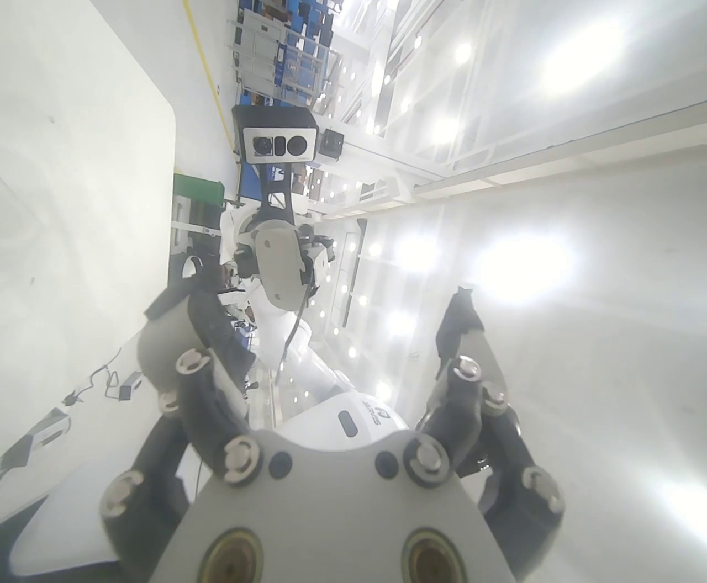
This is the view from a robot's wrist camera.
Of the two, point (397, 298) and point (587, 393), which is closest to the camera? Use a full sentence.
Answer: In the comparison between point (397, 298) and point (587, 393), the closer to the camera is point (587, 393).
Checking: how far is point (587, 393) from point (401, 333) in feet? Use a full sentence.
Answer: Between point (587, 393) and point (401, 333), the distance is 8.1 ft.
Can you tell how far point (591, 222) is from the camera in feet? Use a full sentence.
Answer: Point (591, 222) lies at roughly 7.4 ft from the camera.
